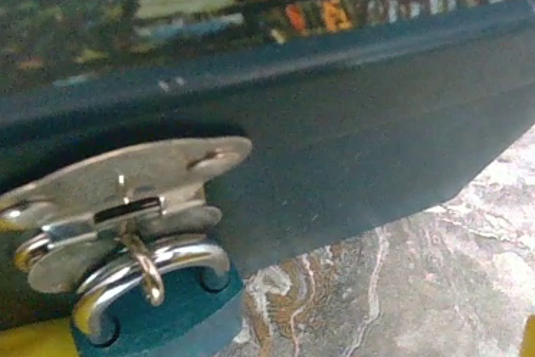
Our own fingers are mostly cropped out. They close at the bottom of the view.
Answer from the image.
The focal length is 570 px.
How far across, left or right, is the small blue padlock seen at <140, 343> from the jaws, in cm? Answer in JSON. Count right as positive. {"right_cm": -2.3}
